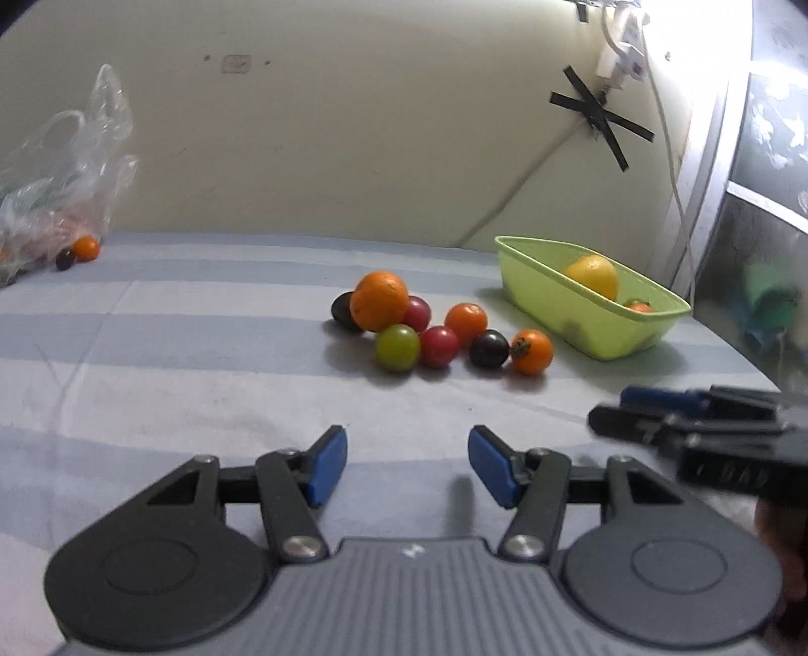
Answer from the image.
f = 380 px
The green tomato seen at (398, 347) is where the light green basket seen at (551, 298) has to end up. Which way does it move, left or right?
A: right
B: left

B

Is the green tomato seen at (398, 347) narrower than a width of 60 millimeters?
A: No
B: Yes

B

